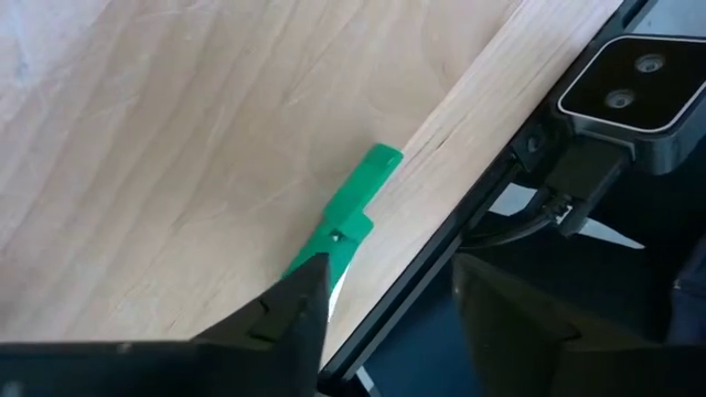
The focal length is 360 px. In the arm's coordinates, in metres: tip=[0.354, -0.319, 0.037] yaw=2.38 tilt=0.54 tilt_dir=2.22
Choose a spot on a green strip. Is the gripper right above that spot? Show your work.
Green strip: at (353, 210)
Spot straight below the gripper: (358, 238)
Offset right in the picture ≈ 0.000 m
Offset up in the picture ≈ 0.010 m
Picture right, in the arm's axes = (cos(yaw), sin(yaw)) = (cos(2.38), sin(2.38)) = (-0.724, 0.690)
Picture up, in the arm's axes = (-sin(yaw), cos(yaw)) = (-0.690, -0.724)
Move = offset right × picture right + offset up × picture up = 0.000 × (-0.724, 0.690) + 0.010 × (-0.690, -0.724) = (-0.007, -0.007) m
Goal = tip + move = (0.354, -0.319) + (-0.007, -0.007) = (0.347, -0.326) m
Distance to move = √((-0.007)² + (-0.007)²) = 0.010 m
Lined up (within 0.02 m)? 0.010 < 0.02, so yes
